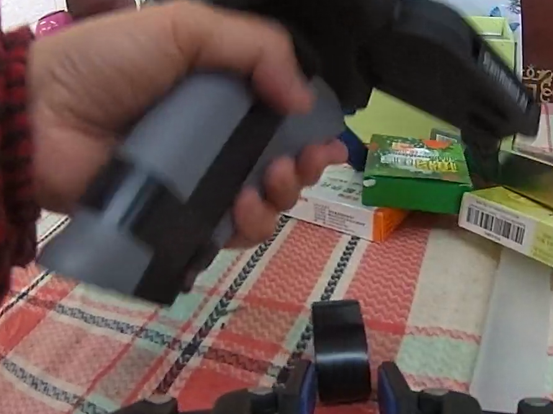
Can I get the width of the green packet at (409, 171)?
5.9cm
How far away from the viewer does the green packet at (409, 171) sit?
25.0cm
